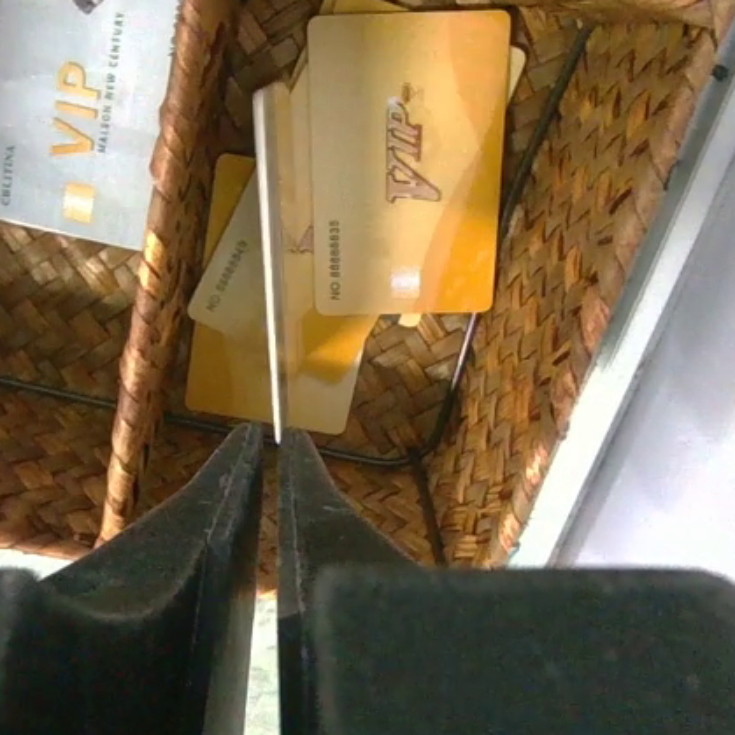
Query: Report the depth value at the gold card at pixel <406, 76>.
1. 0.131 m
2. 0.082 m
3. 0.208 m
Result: 3.
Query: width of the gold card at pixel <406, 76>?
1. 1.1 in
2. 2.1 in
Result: 2.
